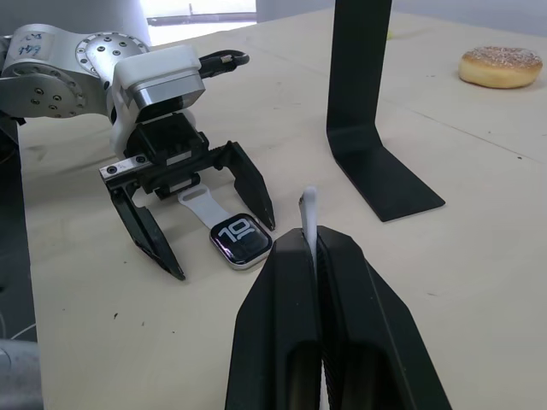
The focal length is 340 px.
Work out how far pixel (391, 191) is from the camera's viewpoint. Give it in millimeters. 267 mm
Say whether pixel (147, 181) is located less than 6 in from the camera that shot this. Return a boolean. False
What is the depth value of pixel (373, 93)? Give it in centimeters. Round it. 30 cm
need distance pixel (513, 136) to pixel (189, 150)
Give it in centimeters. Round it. 31 cm
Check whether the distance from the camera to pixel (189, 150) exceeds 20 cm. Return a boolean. True
